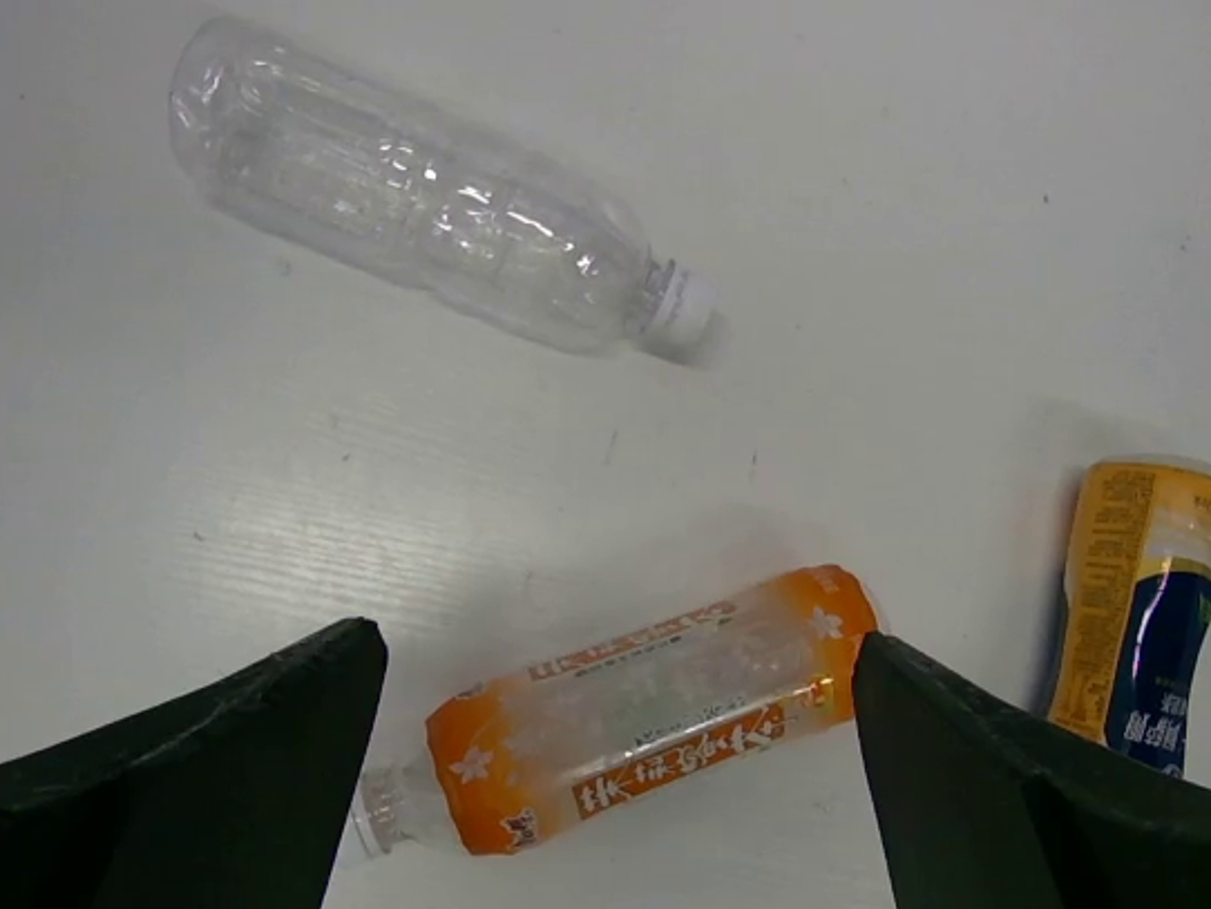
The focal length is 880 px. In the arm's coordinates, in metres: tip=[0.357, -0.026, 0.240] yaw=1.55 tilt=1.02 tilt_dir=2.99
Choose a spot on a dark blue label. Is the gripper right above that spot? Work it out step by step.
Dark blue label: pixel (1174, 604)
Going straight down, the gripper lands at: (520, 646)
Offset right in the picture ≈ 0.260 m
Offset up in the picture ≈ 0.019 m
Picture right, in the arm's axes = (cos(yaw), sin(yaw)) = (cos(1.55), sin(1.55)) = (0.021, 1.000)
Picture up, in the arm's axes = (-sin(yaw), cos(yaw)) = (-1.000, 0.021)
Move = offset right × picture right + offset up × picture up = 0.260 × (0.021, 1.000) + 0.019 × (-1.000, 0.021) = (-0.014, 0.260) m
New position = tip + move = (0.357, -0.026) + (-0.014, 0.260) = (0.343, 0.234) m
Distance to move = √((-0.014)² + 0.260²) = 0.260 m
Lined up (within 0.02 m)? 0.260 ≥ 0.02, so no
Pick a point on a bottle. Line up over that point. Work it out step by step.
Bottle: pixel (345, 166)
Going straight down, the gripper lands at: (520, 646)
Offset right in the picture ≈ -0.076 m
Offset up in the picture ≈ 0.181 m
Picture right, in the arm's axes = (cos(yaw), sin(yaw)) = (cos(1.55), sin(1.55)) = (0.021, 1.000)
Picture up, in the arm's axes = (-sin(yaw), cos(yaw)) = (-1.000, 0.021)
Move = offset right × picture right + offset up × picture up = -0.076 × (0.021, 1.000) + 0.181 × (-1.000, 0.021) = (-0.183, -0.072) m
New position = tip + move = (0.357, -0.026) + (-0.183, -0.072) = (0.174, -0.098) m
Distance to move = √((-0.183)² + (-0.072)²) = 0.197 m
Lined up before the move (within 0.02 m)? 0.197 ≥ 0.02, so no
